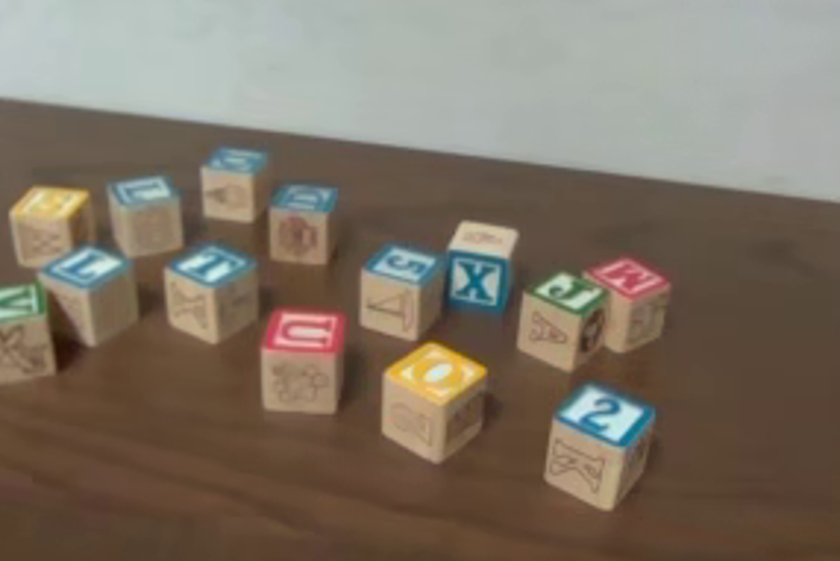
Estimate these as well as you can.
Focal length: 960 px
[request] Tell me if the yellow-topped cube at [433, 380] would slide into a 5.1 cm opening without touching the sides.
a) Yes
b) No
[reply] a) Yes
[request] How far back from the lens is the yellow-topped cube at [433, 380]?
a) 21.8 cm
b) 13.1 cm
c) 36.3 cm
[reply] c) 36.3 cm
